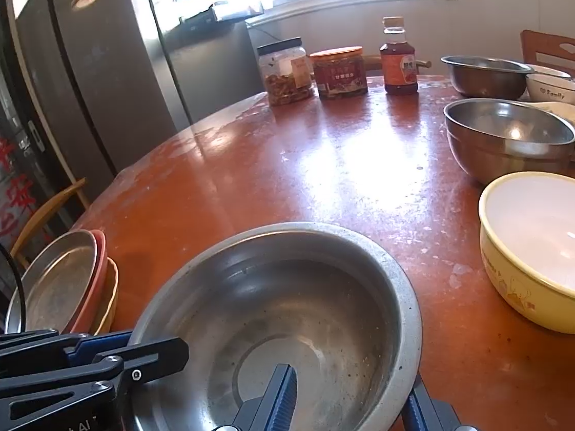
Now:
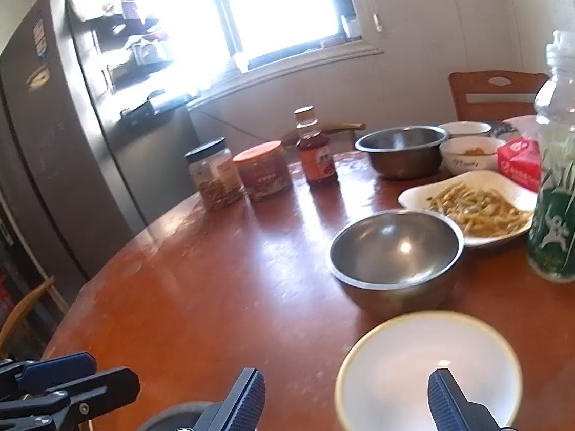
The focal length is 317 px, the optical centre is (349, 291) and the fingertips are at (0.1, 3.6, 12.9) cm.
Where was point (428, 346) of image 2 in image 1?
[554, 210]
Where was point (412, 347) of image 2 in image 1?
[540, 208]
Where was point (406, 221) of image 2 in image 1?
[516, 109]
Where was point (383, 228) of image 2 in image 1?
[497, 110]
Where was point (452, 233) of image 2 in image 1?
[563, 125]
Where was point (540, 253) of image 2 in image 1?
out of view
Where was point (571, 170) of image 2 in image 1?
out of view
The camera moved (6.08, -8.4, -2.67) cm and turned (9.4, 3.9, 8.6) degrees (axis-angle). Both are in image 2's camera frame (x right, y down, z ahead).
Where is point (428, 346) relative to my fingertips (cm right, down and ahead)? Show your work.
Match in image 1: (554, 210)
Lens distortion: too large to triangulate
Depth by eye ≈ 22.1 cm
Right of the camera ≈ 5.7 cm
Down from the camera ≈ 4.0 cm
Offset = (right, down, depth) - fingertips = (5.7, 4.0, 22.1) - (0.1, 3.6, 12.9) = (5.6, 0.4, 9.2) cm
Would closing now pinch that exact spot? no
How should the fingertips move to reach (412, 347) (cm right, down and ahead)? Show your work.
Match in image 1: (540, 208)
Lens distortion: too large to triangulate
Depth by eye ≈ 22.3 cm
Right of the camera ≈ 4.6 cm
Down from the camera ≈ 4.1 cm
Offset = (right, down, depth) - fingertips = (4.6, 4.1, 22.3) - (0.1, 3.6, 12.9) = (4.5, 0.5, 9.4) cm
Would closing now pinch that exact spot? no
